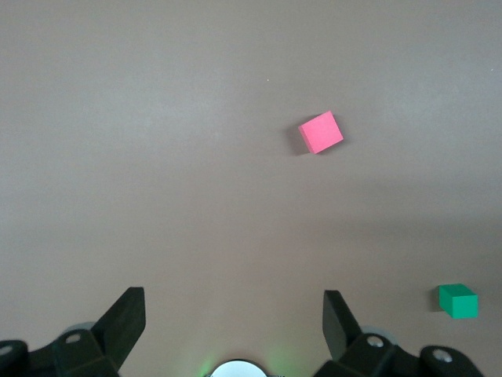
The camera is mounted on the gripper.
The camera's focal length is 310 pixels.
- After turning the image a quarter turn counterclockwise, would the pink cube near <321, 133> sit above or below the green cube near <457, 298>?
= below
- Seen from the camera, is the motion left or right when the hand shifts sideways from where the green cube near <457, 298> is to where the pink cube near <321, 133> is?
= left
